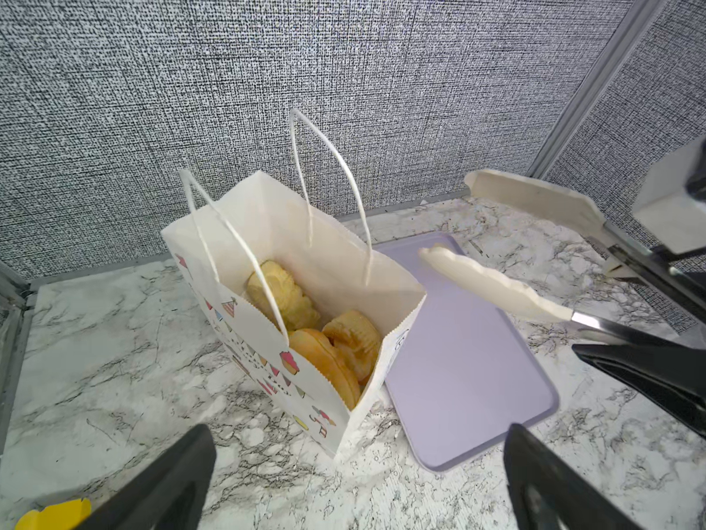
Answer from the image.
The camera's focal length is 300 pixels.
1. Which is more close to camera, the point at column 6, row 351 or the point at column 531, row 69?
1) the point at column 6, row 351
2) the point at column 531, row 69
1) the point at column 6, row 351
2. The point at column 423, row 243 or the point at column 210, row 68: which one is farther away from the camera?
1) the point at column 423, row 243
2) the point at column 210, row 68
1) the point at column 423, row 243
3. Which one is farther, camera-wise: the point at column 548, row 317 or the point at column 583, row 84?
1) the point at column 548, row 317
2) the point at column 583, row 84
2) the point at column 583, row 84
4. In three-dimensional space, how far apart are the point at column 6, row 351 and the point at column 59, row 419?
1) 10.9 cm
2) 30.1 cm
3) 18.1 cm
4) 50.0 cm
3) 18.1 cm
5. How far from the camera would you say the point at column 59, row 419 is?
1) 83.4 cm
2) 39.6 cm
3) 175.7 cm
2) 39.6 cm
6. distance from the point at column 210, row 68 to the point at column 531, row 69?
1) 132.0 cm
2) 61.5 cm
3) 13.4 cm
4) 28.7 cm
2) 61.5 cm
